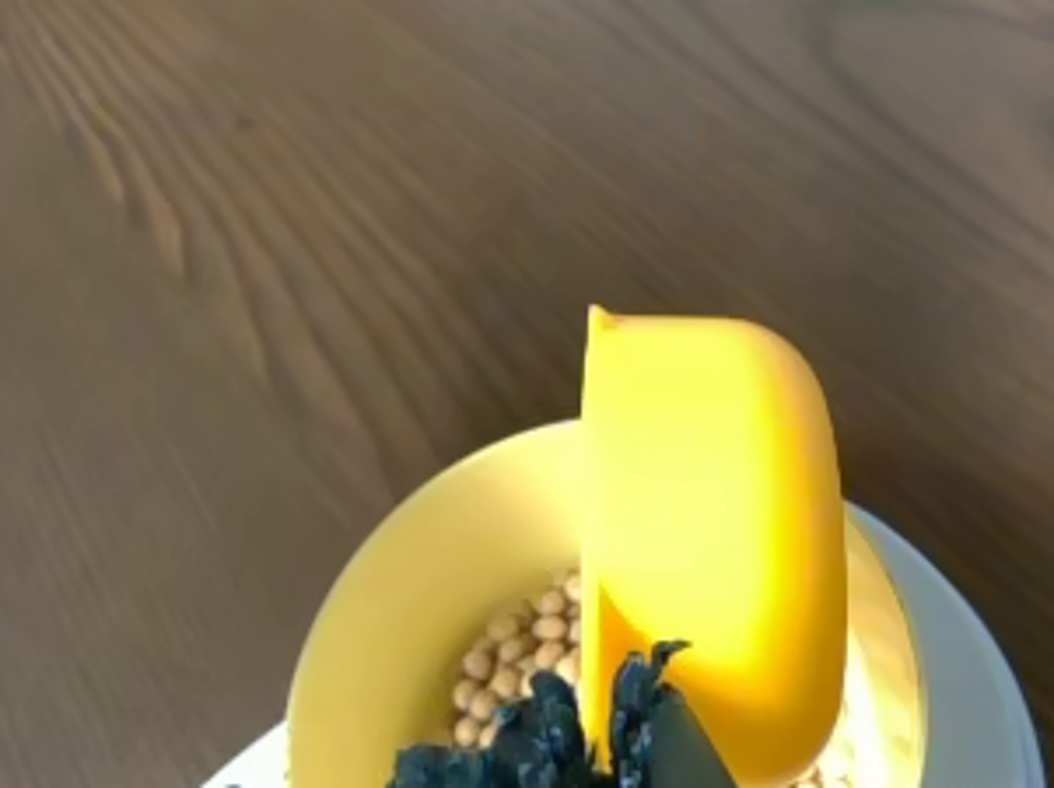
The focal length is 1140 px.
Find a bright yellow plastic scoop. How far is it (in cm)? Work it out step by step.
Location: (709, 523)
Opposite edges: (583, 551), (842, 551)
Size in the image = 842 - 583 = 259 px
Physical size ≈ 2.9 cm
Distance = focal length * physical size / size in the image = 1140 * 2.9 / 259 = 12.8 cm
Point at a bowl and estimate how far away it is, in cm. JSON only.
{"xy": [477, 541], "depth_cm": 25.2}
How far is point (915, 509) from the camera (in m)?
0.302
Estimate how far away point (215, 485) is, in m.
0.367
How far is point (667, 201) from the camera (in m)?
0.394
